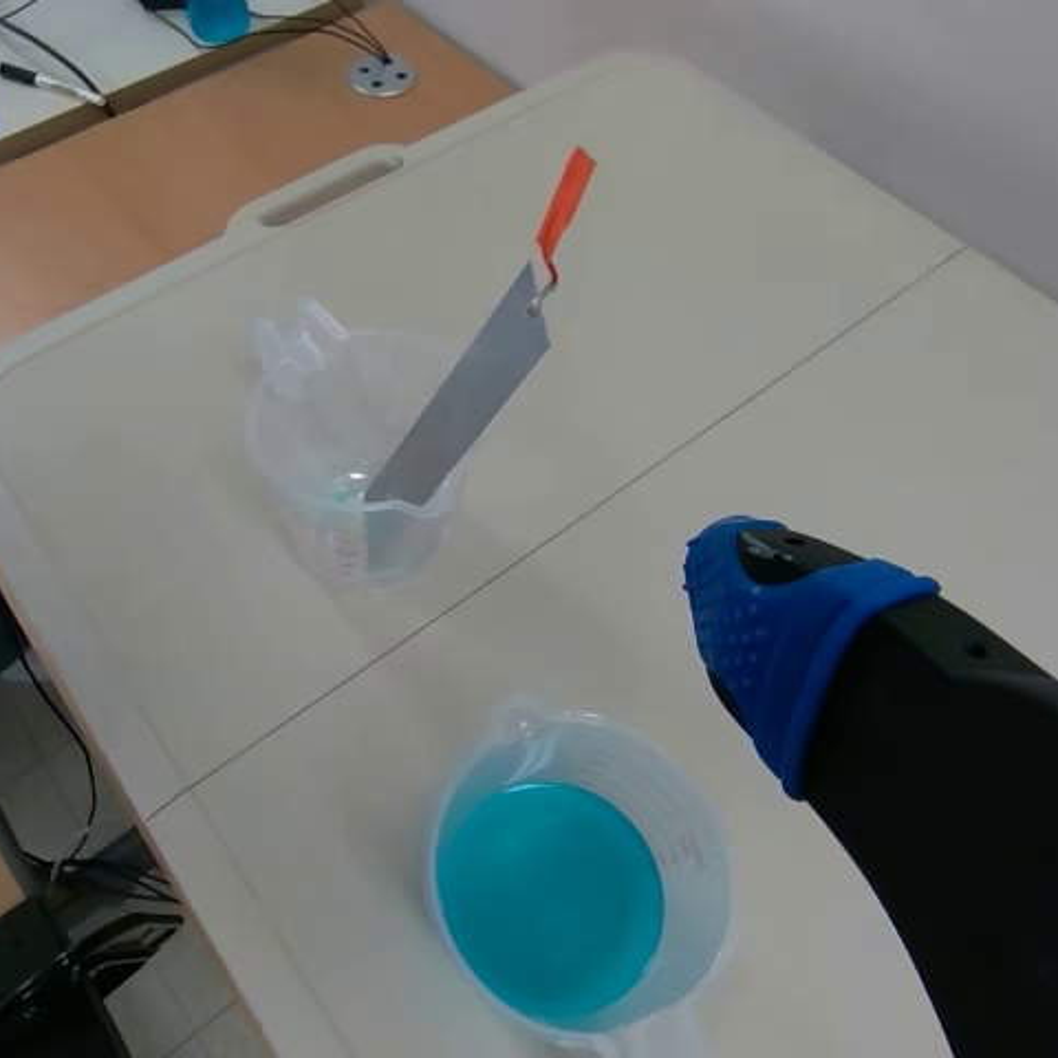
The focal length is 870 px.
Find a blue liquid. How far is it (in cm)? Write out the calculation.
Position in the image: (547, 876)
Edge pixels: (476, 974), (627, 823)
Size in pixels = √((627 − 476)² + (974 − 823)²) = 214 px
True size ≈ 7.8 cm
Distance = focal length × true size / size in pixels = 870 × 7.8 / 214 = 31.7 cm
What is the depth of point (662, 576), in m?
0.40
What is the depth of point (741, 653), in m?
0.10
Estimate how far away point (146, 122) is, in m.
0.92
